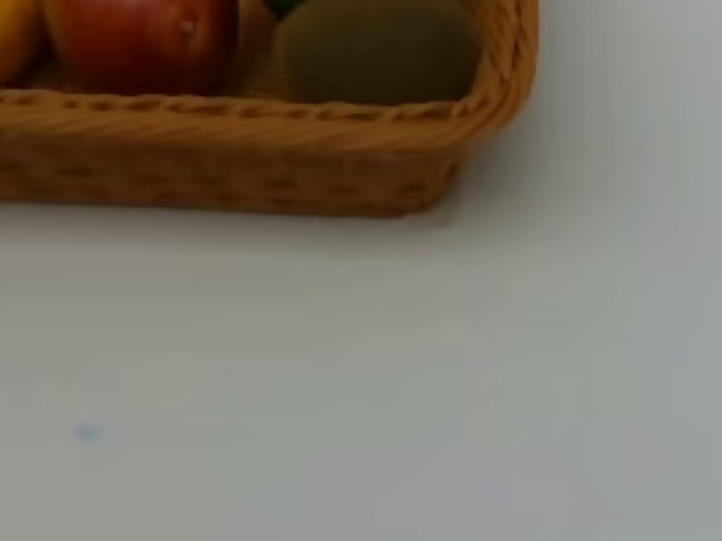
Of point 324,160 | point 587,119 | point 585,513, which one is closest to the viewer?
point 585,513

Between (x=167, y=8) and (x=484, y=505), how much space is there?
22.9 centimetres

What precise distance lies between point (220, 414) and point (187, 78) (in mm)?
149

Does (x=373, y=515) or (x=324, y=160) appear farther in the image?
(x=324, y=160)

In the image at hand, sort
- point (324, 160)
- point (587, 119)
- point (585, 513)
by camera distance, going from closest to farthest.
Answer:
point (585, 513) → point (324, 160) → point (587, 119)

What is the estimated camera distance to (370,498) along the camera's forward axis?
1.504ft

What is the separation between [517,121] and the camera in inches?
23.44

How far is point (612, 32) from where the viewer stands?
640 millimetres

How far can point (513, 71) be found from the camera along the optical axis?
0.52 m

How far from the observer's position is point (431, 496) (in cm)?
45.8

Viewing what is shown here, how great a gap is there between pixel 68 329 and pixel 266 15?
0.18 m

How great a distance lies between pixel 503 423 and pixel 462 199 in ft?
0.38

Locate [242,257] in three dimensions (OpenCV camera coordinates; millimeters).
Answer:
(-44, -5, 544)

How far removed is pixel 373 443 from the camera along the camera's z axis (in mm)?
475

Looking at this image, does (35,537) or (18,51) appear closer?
(35,537)

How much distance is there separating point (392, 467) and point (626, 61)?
0.794ft

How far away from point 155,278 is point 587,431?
0.555ft

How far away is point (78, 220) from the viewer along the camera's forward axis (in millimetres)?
562

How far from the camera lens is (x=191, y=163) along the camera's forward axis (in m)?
0.53

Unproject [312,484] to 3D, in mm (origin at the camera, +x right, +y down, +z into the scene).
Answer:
(-16, 68, 464)

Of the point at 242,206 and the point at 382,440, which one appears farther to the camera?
the point at 242,206

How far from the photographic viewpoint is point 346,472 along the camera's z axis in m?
0.47

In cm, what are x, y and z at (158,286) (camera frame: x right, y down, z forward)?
(-7.3, 0.6, 53.5)
